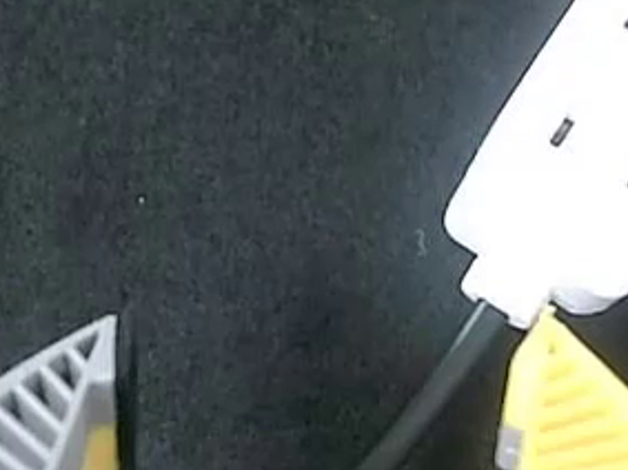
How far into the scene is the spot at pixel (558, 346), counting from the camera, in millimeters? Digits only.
139

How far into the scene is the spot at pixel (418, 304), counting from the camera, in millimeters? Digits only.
169

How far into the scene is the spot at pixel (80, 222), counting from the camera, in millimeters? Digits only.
172

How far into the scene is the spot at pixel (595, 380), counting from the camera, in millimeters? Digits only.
131

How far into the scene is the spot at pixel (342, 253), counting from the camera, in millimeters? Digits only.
171

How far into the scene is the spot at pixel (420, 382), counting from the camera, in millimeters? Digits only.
166

